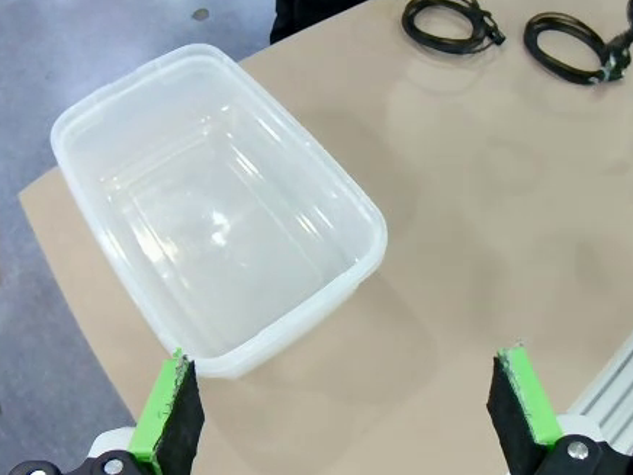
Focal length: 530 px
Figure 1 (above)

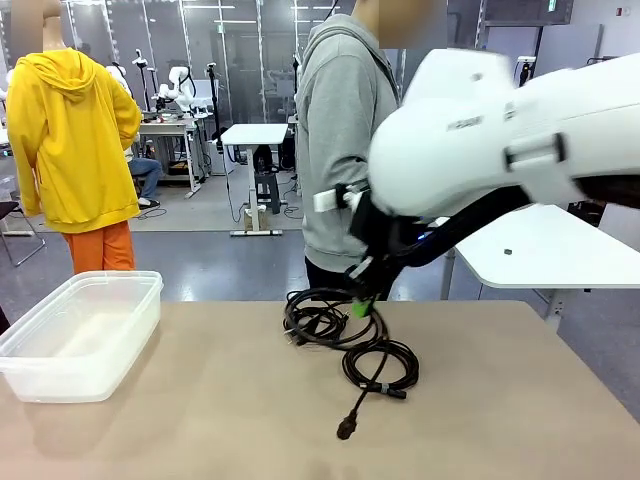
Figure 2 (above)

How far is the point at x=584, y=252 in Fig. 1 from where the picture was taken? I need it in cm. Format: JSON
{"answer_cm": 55.8}

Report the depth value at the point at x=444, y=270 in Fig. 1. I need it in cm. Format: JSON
{"answer_cm": 54.8}

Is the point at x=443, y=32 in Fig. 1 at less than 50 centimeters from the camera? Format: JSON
{"answer": false}

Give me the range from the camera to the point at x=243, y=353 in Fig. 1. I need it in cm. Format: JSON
{"answer_cm": 38.7}

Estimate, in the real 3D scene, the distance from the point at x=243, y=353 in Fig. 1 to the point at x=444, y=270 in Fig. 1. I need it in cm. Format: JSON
{"answer_cm": 25.5}

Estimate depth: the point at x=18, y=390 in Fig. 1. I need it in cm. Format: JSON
{"answer_cm": 133.0}

